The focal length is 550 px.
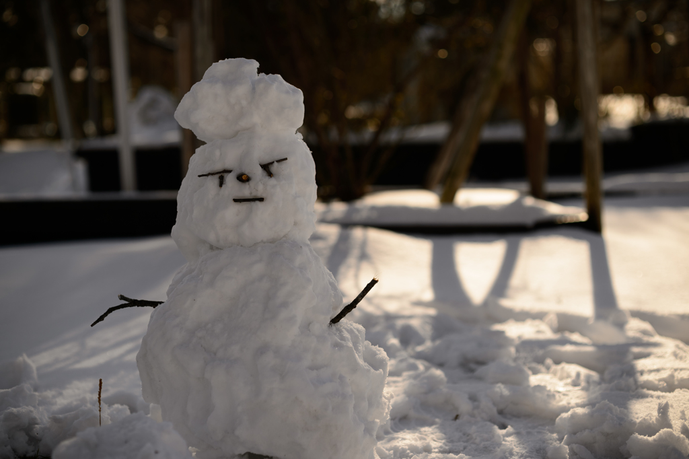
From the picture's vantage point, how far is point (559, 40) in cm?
906

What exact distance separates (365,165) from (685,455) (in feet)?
16.1

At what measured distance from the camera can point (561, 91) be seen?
32.2ft

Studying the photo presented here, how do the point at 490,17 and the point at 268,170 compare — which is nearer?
the point at 268,170

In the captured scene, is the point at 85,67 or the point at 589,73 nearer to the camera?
the point at 589,73

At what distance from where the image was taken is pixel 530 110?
5898 mm

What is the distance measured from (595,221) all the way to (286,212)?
3877mm

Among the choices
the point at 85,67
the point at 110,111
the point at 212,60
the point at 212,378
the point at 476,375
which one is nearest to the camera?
the point at 212,378

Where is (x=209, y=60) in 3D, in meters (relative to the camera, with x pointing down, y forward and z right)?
(-1.32, 4.28, -1.05)

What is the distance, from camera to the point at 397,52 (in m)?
6.56

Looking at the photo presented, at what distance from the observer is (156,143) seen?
8383mm

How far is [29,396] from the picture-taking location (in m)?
1.82

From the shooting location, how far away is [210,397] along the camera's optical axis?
140 cm

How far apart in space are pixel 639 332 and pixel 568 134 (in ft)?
25.1

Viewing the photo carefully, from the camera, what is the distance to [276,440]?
54.7 inches

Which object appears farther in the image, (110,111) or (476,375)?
(110,111)

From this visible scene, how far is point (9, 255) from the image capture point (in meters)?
3.70

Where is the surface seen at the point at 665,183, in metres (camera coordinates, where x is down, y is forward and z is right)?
(-0.59, 7.00, 4.10)

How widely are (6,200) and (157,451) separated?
156 inches

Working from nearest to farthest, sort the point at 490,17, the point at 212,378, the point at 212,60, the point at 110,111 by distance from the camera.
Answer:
the point at 212,378 < the point at 212,60 < the point at 490,17 < the point at 110,111

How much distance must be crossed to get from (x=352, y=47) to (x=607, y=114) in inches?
293

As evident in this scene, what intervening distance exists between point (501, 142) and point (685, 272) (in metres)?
6.24

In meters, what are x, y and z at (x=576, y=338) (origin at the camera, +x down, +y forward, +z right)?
(0.53, 2.70, 1.14)
